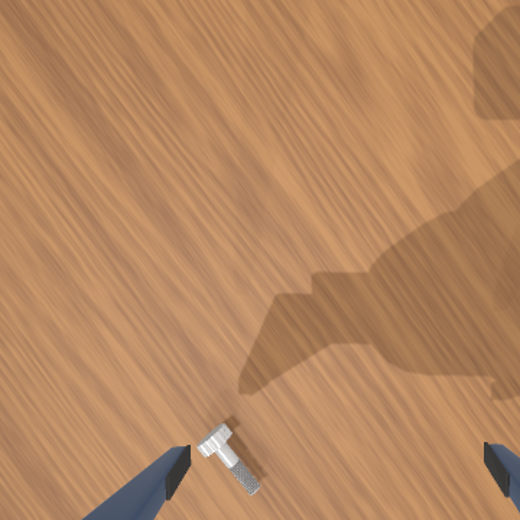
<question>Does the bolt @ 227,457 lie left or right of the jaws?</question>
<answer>left</answer>
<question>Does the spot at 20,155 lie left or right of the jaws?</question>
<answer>left</answer>
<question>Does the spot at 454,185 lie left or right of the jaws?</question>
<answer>right</answer>
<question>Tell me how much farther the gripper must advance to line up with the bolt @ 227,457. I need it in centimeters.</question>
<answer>2.8 centimeters</answer>
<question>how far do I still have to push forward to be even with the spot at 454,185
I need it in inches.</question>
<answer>1.2 inches</answer>
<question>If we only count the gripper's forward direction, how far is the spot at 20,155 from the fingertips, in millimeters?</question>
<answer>40 millimeters</answer>
